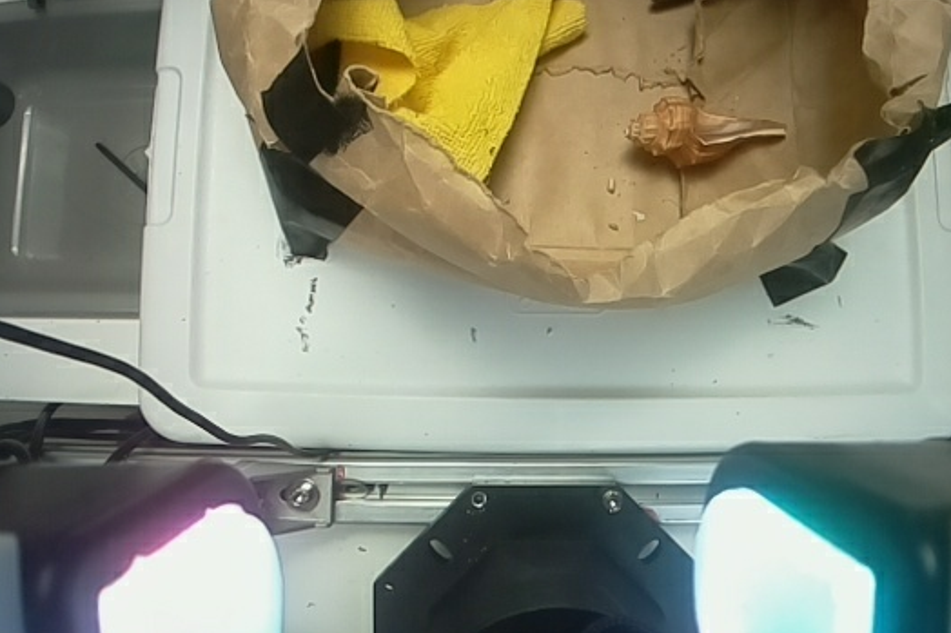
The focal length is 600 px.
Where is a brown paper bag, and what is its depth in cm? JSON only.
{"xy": [458, 207], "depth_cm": 17.4}
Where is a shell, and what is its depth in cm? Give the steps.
Position in the image: (696, 131)
Edge pixels: (696, 166), (711, 113)
Span in the image = √((711 - 696)² + (166 - 113)²) = 55 px
Actual span ≈ 2.6 cm
Depth = focal length · actual span / span in the image = 600 · 2.6 / 55 = 28.4 cm
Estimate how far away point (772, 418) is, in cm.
27.4
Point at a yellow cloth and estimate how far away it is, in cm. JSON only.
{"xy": [447, 55], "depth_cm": 28.2}
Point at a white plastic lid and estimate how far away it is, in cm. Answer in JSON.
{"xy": [547, 365], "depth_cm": 27.9}
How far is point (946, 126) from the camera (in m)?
0.171
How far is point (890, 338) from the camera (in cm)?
27.8
